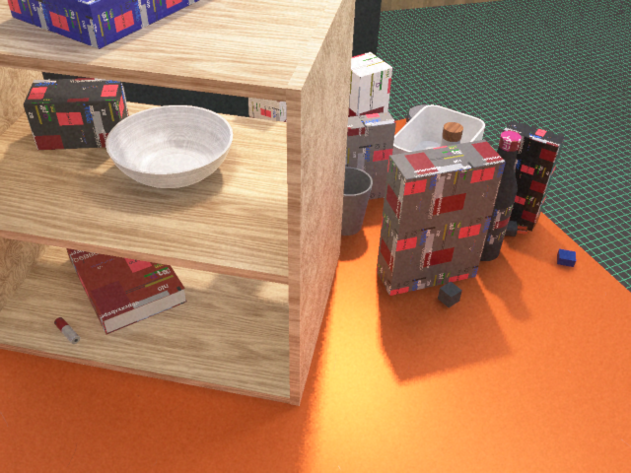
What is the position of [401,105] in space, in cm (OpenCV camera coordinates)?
(42.0, -63.5, 316.6)

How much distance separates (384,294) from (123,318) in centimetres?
40.3

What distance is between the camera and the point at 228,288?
3.379ft

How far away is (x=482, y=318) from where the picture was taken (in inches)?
39.77

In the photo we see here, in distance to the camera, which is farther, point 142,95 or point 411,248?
point 142,95

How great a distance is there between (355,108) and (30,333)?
0.678 meters

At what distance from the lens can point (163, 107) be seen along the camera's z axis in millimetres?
890

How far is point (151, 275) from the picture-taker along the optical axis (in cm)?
100.6

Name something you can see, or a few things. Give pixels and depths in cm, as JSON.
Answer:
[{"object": "box", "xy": [74, 111], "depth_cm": 86.4}, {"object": "book", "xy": [126, 288], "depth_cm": 98.5}]

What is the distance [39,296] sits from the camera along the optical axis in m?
1.010

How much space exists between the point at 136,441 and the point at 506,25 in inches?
144.89

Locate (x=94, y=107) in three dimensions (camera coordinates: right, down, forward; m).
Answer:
(-0.294, -0.171, 0.864)

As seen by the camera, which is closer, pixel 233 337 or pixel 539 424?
pixel 539 424

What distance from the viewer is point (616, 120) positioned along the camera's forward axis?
3.102 meters

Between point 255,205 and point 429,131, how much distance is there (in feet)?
2.141

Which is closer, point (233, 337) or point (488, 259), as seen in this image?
point (233, 337)

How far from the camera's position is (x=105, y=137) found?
895mm

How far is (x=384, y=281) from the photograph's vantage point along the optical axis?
1.056 metres
